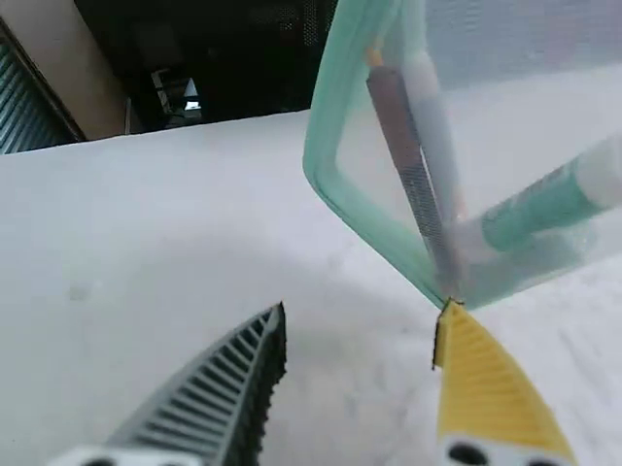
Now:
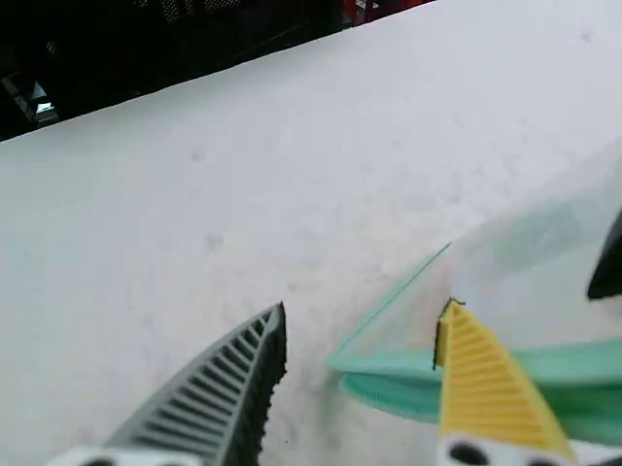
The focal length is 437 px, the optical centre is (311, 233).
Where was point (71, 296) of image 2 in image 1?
[194, 283]
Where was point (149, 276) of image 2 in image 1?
[265, 282]
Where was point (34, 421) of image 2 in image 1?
[140, 392]
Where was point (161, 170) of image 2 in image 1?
[293, 185]
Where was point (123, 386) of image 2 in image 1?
hidden
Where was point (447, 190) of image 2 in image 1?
[588, 269]
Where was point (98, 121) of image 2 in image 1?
[244, 129]
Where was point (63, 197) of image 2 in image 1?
[203, 191]
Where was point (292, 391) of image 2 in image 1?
[387, 438]
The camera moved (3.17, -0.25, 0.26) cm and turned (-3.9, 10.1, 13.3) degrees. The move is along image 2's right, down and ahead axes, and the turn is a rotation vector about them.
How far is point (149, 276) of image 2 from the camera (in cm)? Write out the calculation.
Same point in image 1: (265, 282)
Lens distortion: small
Corrected for the turn = (265, 282) rotated by (3.9, -10.1, -13.3) degrees = (196, 272)
Parallax in x = 196 - 149 = 47 px
Pixels from centre = 196 - 311 = -115 px
Depth = (focal length × move right - pixels from centre × move ahead) / parallax = (437 × 3.17 - (-115) × 0.26) / 47 = (1385.29 - (-29.9)) / 47 = 1415.19 / 47 = 30.1 cm
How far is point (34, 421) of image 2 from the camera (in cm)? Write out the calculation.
Same point in image 1: (140, 392)
Lens distortion: small
Corrected for the turn = (140, 392) rotated by (3.9, -10.1, -13.3) degrees = (92, 416)
Parallax in x = 92 - 34 = 58 px
Pixels from centre = 92 - 311 = -219 px
Depth = (focal length × move right - pixels from centre × move ahead) / parallax = (437 × 3.17 - (-219) × 0.26) / 58 = (1385.29 - (-56.94)) / 58 = 1442.23 / 58 = 24.9 cm
